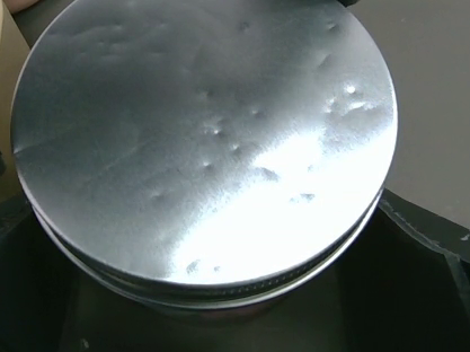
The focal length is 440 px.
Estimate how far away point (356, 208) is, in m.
0.077
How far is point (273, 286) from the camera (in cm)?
7.8
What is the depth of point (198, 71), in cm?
9.2
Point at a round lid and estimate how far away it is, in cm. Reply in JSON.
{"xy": [204, 106], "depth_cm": 8.8}
